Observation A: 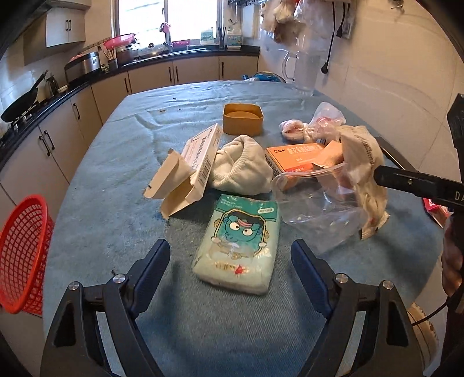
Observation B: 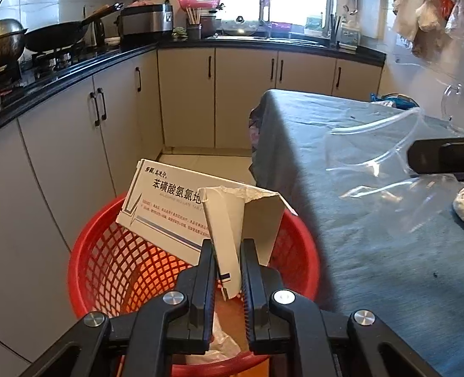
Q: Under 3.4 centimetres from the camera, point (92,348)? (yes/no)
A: No
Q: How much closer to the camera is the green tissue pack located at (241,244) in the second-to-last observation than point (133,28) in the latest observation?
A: 113.0 centimetres
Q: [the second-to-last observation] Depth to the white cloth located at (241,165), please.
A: Approx. 15.4 centimetres
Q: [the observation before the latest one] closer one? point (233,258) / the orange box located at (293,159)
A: Point (233,258)
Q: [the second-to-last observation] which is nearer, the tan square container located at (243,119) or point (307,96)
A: The tan square container located at (243,119)
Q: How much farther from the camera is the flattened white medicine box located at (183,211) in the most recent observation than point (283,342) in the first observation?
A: 6.0 centimetres
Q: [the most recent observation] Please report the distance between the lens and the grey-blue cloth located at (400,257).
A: Approx. 20.0 centimetres
